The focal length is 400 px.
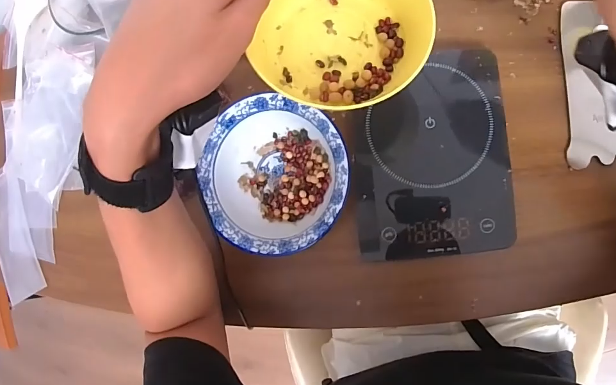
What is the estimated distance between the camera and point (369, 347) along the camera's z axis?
0.475 metres

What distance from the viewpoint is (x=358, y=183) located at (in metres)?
0.358

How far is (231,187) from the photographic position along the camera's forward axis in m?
0.381

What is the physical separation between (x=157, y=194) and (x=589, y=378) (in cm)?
66.8

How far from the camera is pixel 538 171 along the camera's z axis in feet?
1.068

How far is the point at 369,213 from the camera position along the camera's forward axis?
35.4 cm

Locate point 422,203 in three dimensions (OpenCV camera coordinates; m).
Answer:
(0.101, 0.010, 0.342)

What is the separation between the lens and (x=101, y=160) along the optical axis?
188 millimetres

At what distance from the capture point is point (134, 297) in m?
0.292

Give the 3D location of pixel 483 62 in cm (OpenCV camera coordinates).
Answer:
(16.4, -12.3, 33.3)

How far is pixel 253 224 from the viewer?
36.9 cm

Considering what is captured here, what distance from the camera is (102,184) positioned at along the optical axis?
0.651ft

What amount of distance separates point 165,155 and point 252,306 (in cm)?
23.9

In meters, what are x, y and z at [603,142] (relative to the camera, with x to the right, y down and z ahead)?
(0.295, -0.044, 0.313)
